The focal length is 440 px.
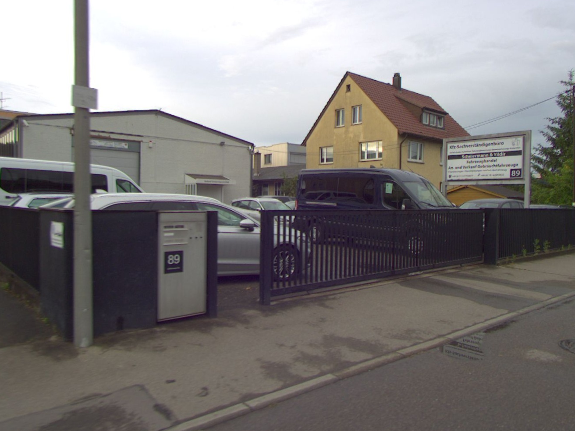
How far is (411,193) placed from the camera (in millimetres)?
11964

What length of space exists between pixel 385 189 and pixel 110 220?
30.9 feet

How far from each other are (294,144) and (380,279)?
209ft

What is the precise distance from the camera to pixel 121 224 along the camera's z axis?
4.61m

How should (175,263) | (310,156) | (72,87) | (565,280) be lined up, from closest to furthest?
(72,87) < (175,263) < (565,280) < (310,156)

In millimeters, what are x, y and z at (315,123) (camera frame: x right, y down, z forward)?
(2301, -7404, 36271)

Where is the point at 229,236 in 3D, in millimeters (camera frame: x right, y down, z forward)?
(-983, 337, 7275)

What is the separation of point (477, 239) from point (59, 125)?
2143cm

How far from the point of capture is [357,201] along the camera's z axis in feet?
43.7

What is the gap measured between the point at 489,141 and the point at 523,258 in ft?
15.2

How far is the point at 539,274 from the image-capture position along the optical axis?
9.86 meters

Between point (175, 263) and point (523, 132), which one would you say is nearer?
point (175, 263)

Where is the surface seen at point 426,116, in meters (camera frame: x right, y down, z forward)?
(10.88, -7.52, 34.71)

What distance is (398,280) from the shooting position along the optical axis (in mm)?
8274

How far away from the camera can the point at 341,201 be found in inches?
536

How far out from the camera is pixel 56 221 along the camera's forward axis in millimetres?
4508

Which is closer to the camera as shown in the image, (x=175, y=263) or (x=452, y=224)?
(x=175, y=263)

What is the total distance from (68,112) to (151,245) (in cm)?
2181

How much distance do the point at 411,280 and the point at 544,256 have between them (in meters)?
6.50

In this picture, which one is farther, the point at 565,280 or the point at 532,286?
the point at 565,280

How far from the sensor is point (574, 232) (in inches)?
582

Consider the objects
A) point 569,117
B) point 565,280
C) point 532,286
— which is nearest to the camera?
point 532,286

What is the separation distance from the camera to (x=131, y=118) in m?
25.5
